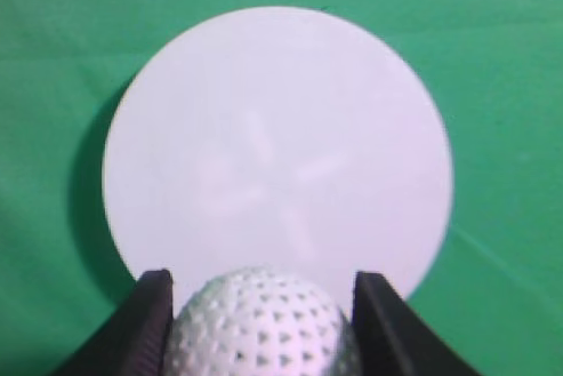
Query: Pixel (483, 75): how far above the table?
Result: 0 centimeters
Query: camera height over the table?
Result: 20 centimeters
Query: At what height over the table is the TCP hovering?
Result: 8 centimeters
